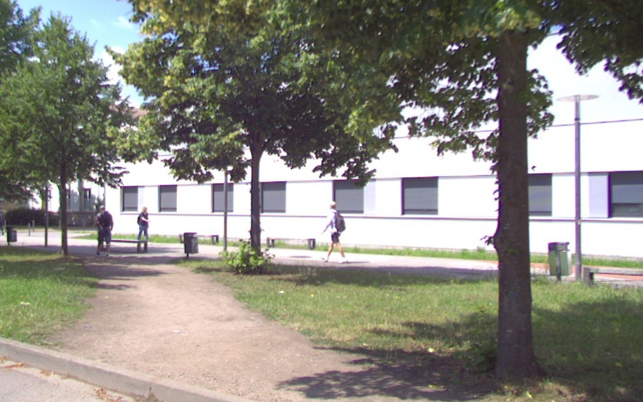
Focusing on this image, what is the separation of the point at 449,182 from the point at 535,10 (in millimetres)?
22660

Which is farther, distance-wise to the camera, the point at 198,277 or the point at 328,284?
the point at 198,277

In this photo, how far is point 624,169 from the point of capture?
2232 centimetres

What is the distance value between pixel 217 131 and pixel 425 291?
5578mm

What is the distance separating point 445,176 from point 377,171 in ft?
32.7

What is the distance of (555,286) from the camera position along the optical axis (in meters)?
12.3

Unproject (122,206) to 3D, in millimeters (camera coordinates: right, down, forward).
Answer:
(-11774, 315, 35738)

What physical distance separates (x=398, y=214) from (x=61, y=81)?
14.7 m

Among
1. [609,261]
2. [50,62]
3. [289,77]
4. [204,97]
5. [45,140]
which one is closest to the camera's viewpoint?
[204,97]

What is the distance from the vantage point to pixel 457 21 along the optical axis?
3.76 metres

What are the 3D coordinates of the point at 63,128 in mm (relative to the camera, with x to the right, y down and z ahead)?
(-7670, -2115, 17598)

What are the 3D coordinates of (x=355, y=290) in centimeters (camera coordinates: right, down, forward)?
(57, 152, 1128)

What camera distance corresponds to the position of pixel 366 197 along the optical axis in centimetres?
2713

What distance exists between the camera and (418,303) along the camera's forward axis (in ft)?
32.3

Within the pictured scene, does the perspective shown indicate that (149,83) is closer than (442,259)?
Yes

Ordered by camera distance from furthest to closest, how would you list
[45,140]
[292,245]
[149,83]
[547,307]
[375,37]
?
[292,245]
[45,140]
[149,83]
[547,307]
[375,37]

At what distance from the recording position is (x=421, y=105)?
7.65m

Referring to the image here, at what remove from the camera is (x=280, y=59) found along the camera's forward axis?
507 inches

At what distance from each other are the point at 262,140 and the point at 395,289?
14.2ft

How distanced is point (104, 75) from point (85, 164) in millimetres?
2674

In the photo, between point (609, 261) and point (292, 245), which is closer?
point (609, 261)

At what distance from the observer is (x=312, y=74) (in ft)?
39.8

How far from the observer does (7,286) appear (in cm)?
884
